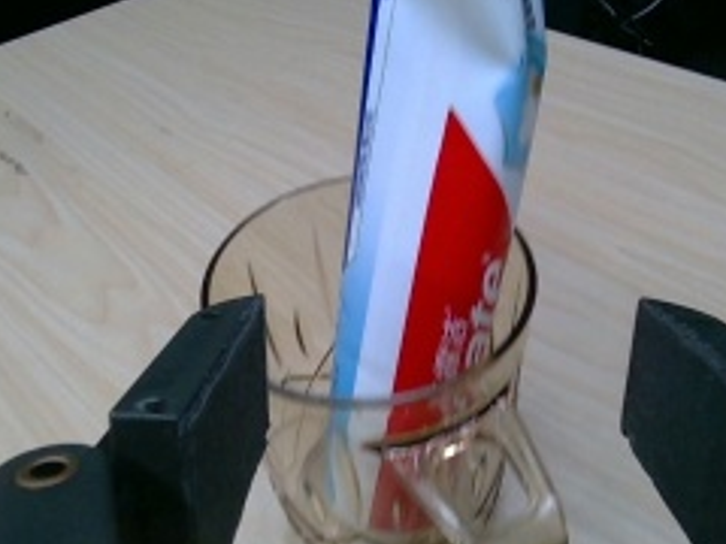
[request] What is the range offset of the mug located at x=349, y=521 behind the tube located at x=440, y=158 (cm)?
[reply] 2.4 cm
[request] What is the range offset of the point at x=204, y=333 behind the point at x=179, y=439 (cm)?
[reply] 2.0 cm
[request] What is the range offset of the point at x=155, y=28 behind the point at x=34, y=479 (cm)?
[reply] 46.2 cm
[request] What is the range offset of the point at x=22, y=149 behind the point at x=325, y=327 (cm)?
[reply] 19.8 cm
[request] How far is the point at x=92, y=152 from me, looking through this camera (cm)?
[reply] 39.8 cm
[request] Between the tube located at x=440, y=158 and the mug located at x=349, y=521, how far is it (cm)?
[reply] 9.3 cm
